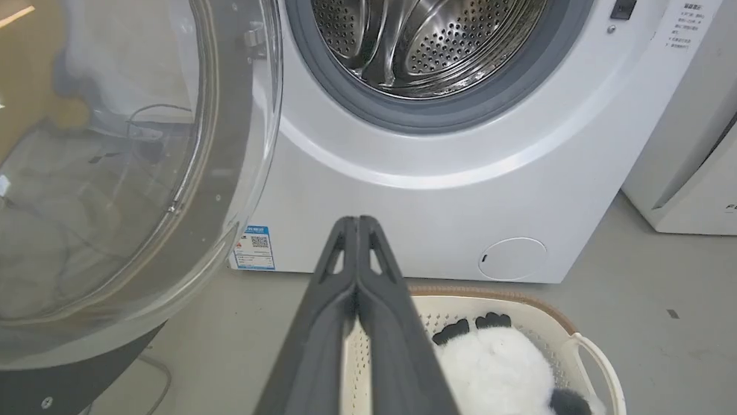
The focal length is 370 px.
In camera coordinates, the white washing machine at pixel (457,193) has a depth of 542mm.
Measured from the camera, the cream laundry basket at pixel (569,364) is 449mm away.
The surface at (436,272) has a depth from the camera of 656mm.
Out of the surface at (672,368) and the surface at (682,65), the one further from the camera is the surface at (672,368).
